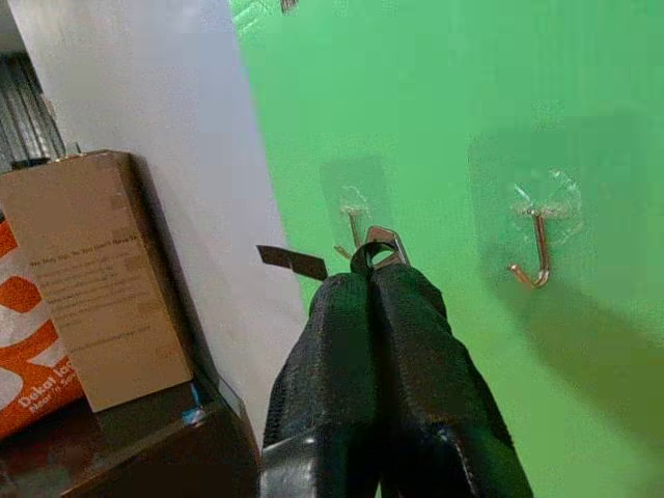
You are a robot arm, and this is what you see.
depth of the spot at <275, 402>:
2.6 inches
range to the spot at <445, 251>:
6.6 inches
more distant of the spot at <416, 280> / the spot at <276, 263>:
the spot at <276, 263>
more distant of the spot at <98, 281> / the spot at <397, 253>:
the spot at <98, 281>
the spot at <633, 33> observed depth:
3.9 inches
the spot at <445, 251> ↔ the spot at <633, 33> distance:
3.6 inches
